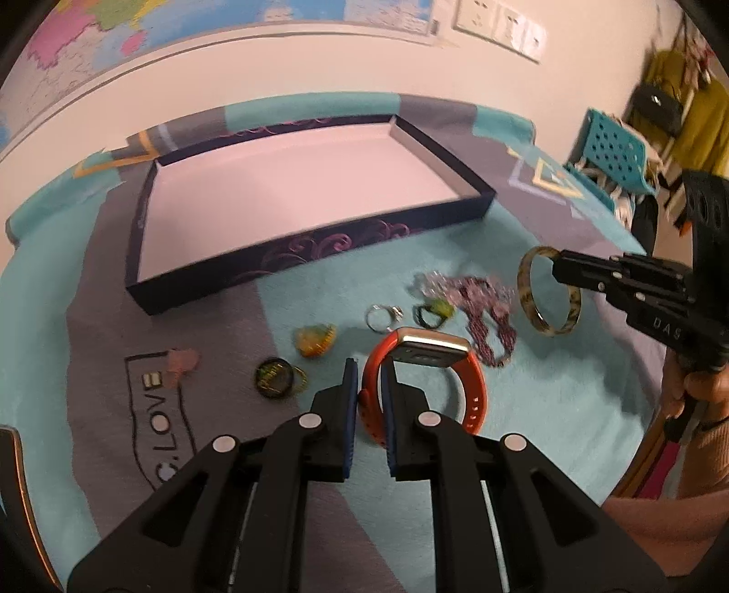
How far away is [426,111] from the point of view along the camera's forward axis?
382 millimetres

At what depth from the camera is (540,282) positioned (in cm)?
20.8

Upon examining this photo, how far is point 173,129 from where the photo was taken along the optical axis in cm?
24.4

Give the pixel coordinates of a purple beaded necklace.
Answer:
(482, 314)

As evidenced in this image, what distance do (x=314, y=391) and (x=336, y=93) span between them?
1.250 feet

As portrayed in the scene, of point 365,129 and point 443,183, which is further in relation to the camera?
point 365,129

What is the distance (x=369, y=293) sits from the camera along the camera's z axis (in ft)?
0.593

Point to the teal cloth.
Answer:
(569, 402)

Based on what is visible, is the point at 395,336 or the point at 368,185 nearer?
the point at 395,336

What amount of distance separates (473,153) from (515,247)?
0.618ft

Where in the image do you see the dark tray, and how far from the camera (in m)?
(315, 255), 0.184 m

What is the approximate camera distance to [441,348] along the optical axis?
125 mm

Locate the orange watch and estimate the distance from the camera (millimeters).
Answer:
(469,388), 134 millimeters

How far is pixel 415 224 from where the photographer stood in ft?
0.679

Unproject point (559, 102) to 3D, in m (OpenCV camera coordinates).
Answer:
(0.490, -0.486, 0.455)

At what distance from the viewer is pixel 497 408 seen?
0.143 meters

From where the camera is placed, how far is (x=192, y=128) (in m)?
0.257

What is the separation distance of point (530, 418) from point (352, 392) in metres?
0.124

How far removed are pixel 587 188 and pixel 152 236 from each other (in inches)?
39.44

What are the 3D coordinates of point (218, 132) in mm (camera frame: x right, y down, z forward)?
(-191, -208, 280)
